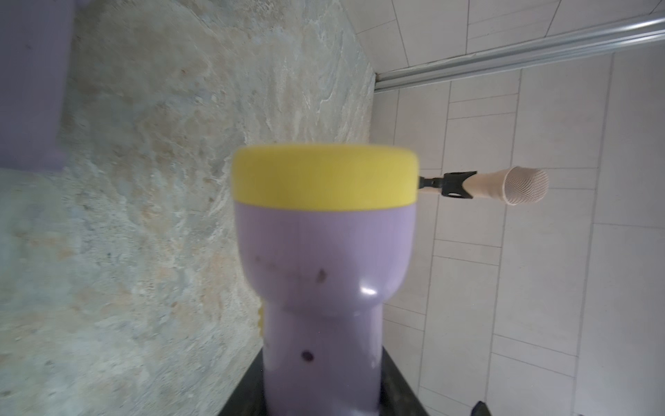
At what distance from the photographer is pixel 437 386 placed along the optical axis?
0.555 m

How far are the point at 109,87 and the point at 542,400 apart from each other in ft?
2.536

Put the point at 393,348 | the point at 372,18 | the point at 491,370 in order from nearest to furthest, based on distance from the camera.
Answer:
the point at 372,18, the point at 491,370, the point at 393,348

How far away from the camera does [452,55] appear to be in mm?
515

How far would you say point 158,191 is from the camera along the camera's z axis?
0.183 metres

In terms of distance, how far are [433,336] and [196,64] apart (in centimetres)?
65.1

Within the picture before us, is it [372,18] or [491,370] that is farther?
[491,370]

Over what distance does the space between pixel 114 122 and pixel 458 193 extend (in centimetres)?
44.1

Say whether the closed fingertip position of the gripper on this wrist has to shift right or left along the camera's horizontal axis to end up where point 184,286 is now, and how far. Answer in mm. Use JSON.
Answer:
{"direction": "left", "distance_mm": 124}

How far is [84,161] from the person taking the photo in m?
0.146

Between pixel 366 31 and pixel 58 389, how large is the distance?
0.628 meters

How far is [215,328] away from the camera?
24.2 cm

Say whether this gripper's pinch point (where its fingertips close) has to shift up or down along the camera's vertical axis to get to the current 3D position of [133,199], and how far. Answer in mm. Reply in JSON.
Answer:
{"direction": "up", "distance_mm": 64}

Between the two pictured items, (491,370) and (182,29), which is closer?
(182,29)

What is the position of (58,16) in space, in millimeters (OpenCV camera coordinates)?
(-149, -107, 131)

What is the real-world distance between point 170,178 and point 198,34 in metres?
0.118

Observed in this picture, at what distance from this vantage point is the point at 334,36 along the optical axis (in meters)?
0.390

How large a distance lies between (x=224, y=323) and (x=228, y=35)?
27.1cm

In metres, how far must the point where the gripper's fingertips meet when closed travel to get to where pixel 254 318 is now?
0.222

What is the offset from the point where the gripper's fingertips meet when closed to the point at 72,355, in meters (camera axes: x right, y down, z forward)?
(-0.163, 0.032, 0.054)

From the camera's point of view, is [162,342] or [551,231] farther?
[551,231]

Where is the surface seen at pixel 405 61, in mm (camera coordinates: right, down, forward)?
(196, -350, 552)

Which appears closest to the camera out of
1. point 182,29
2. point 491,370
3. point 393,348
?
point 182,29

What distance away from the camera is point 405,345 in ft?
1.932

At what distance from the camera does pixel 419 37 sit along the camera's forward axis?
48.1cm

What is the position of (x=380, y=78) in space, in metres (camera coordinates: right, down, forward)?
(0.153, -0.348, 0.614)

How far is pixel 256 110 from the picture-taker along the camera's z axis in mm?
260
